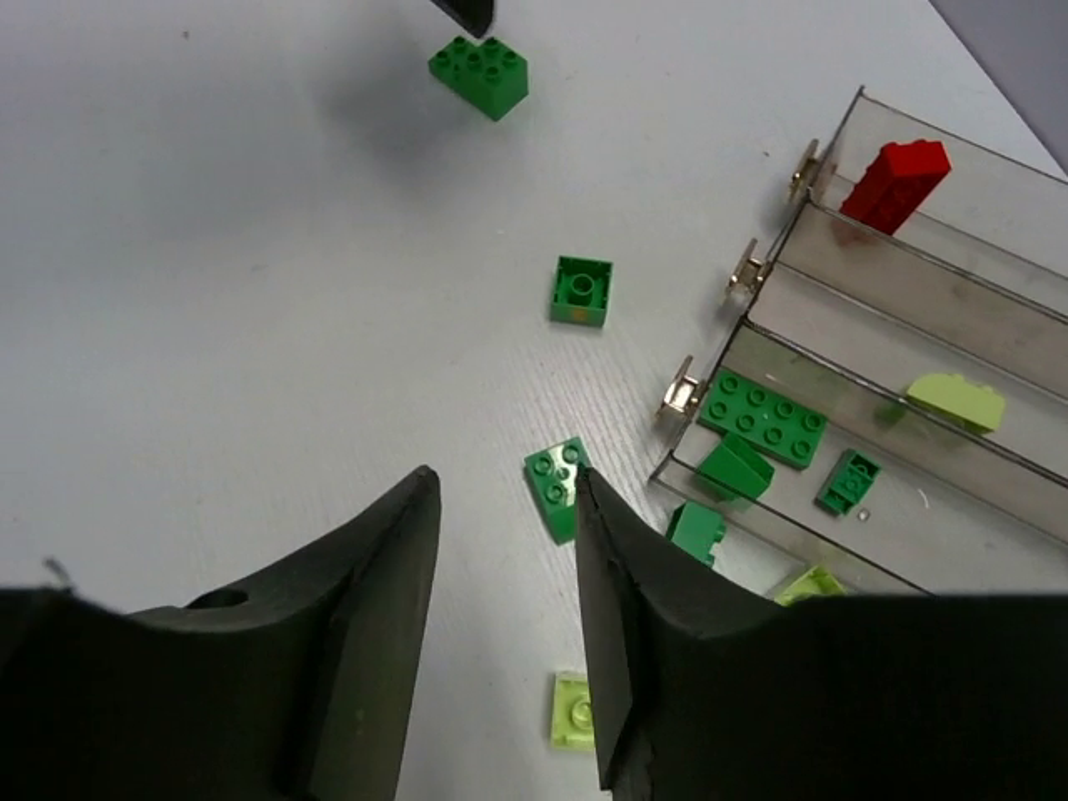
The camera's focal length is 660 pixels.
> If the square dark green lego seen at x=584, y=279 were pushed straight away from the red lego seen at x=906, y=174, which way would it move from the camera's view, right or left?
Left.
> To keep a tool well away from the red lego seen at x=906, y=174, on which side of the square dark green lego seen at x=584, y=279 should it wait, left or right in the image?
Left.
